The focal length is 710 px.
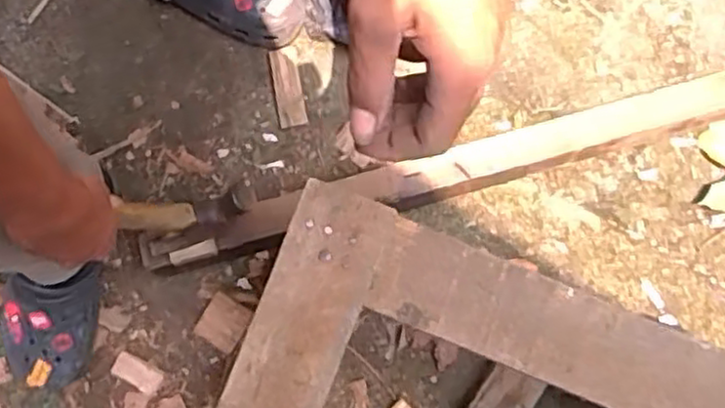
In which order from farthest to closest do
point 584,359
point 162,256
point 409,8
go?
point 162,256 > point 584,359 > point 409,8

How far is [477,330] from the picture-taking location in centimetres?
43.2

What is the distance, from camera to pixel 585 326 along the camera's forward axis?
0.44 meters

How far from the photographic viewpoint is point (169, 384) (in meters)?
0.82

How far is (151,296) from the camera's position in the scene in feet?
2.74

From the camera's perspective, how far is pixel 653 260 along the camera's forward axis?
87.1cm

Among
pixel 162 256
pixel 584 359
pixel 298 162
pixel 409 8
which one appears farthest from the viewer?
pixel 298 162

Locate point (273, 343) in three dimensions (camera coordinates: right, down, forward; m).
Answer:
(-0.052, 0.080, 0.409)

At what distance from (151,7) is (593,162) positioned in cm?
58.5

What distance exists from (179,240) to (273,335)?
367mm

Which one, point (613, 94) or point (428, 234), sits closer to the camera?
point (428, 234)

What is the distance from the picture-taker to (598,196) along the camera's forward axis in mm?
880

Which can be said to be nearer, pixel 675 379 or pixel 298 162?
pixel 675 379

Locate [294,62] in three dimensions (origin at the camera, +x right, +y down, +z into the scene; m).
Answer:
(-0.087, -0.177, 0.880)

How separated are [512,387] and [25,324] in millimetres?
530

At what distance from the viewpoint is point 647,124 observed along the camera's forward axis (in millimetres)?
826

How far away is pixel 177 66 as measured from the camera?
2.856 ft

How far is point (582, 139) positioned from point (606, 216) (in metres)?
0.11

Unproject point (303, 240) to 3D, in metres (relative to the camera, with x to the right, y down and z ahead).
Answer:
(-0.035, 0.021, 0.420)

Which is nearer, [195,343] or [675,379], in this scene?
[675,379]

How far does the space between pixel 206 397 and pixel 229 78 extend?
0.38m

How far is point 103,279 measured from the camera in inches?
32.32

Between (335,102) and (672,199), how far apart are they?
0.43 metres
